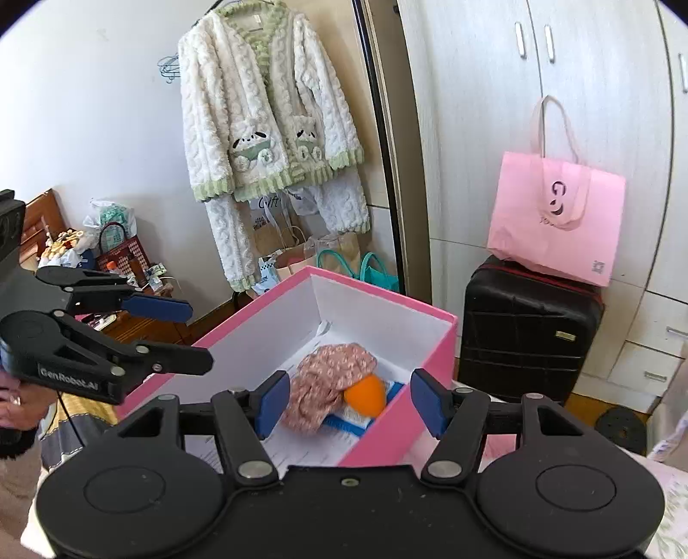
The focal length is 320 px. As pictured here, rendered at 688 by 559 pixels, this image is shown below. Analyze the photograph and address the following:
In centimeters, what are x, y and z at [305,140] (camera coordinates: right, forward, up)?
(-13.5, 90.2, 51.4)

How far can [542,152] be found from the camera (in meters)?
0.614

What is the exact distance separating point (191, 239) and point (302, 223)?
0.558 meters

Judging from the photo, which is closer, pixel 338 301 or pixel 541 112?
pixel 338 301

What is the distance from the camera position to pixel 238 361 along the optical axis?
356 mm

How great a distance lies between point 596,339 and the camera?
2.538 ft

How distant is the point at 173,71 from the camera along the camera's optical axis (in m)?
0.842

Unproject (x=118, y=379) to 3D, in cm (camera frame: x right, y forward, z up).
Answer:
(-11.4, 12.6, -3.7)

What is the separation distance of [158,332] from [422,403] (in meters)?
1.189

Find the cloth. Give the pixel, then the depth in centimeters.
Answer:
(329,385), 30.3 centimeters

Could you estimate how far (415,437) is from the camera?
30.2cm

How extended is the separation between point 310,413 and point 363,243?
1093 millimetres

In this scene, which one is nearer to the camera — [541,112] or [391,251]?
[541,112]

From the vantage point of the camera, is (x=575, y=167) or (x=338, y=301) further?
(x=575, y=167)

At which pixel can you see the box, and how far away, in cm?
[387,301], 33.1 cm

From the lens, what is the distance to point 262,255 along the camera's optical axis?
1441 millimetres

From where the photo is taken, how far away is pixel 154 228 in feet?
4.032

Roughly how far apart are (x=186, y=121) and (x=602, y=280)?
111.5 cm

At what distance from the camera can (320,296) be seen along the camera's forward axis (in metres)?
0.414
